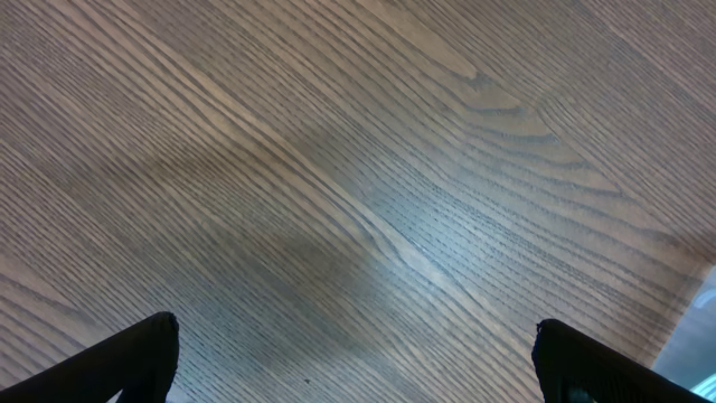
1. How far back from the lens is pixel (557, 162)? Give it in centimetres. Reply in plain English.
Depth: 25.1 cm.
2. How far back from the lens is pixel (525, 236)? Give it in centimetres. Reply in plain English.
Depth: 24.6 cm.
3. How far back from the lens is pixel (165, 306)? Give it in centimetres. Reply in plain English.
Depth: 22.4 cm.
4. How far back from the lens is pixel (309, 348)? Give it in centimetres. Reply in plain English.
Depth: 23.0 cm.
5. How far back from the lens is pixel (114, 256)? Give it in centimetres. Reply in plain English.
Depth: 22.3 cm.
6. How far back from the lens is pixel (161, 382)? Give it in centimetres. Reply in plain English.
Depth: 8.7 cm.
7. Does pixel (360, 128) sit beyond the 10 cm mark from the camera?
Yes
